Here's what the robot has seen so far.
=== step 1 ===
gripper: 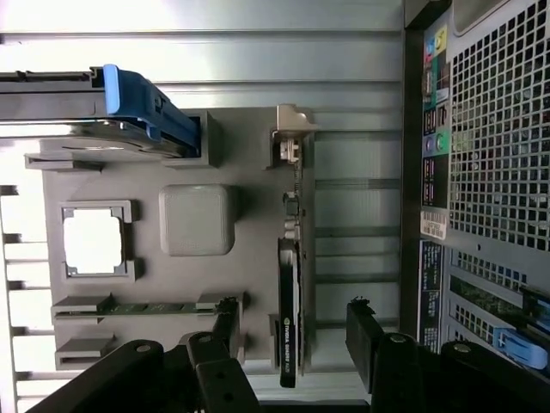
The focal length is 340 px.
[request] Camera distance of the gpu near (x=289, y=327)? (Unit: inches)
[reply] roughly 8.1 in
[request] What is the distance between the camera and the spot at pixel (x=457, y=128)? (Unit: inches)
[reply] roughly 8.4 in
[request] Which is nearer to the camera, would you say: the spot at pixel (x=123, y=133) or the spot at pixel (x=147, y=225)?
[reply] the spot at pixel (x=123, y=133)
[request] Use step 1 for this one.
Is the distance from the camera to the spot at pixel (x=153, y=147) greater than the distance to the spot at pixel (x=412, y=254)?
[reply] no
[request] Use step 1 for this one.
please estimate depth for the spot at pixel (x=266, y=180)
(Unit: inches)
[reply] roughly 10.8 in
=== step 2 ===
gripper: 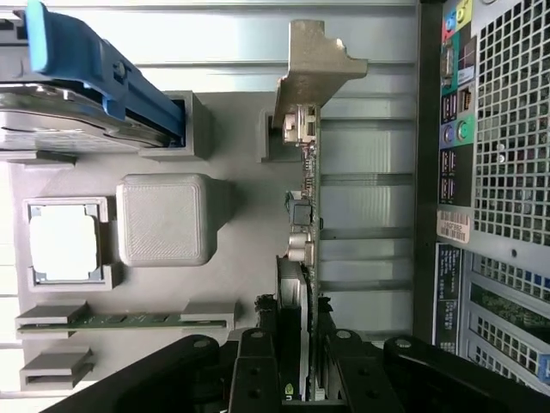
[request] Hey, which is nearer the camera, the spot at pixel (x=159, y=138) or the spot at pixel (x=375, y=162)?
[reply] the spot at pixel (x=159, y=138)
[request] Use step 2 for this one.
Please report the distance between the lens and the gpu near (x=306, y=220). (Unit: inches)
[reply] roughly 5.5 in
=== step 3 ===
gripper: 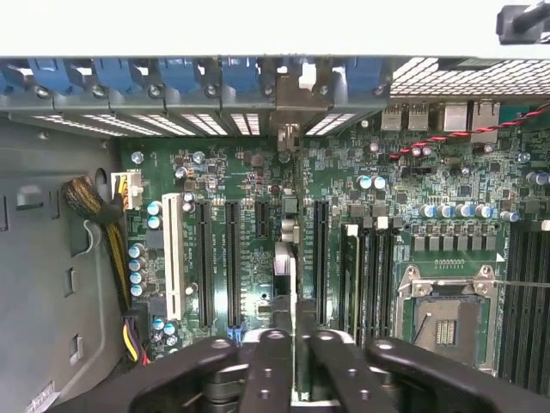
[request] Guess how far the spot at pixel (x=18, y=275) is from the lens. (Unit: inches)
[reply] roughly 5.6 in
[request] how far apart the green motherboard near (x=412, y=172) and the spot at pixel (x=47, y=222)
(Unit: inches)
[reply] roughly 8.5 in
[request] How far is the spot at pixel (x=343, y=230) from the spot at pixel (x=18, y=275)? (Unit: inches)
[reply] roughly 7.2 in
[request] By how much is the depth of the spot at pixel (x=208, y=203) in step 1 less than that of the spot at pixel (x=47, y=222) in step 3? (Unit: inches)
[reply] 1.1 in
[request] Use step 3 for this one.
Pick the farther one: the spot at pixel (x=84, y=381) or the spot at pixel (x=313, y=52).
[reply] the spot at pixel (x=84, y=381)
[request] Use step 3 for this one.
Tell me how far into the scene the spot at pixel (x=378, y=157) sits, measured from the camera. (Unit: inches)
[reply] roughly 9.1 in
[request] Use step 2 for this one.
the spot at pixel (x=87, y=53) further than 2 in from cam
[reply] yes
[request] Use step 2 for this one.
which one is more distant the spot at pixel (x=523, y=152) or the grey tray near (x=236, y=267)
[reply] the grey tray near (x=236, y=267)
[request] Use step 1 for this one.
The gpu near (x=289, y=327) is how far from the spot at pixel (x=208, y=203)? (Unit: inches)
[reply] roughly 4.3 in
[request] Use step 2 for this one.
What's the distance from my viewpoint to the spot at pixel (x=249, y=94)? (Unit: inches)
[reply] roughly 9.4 in
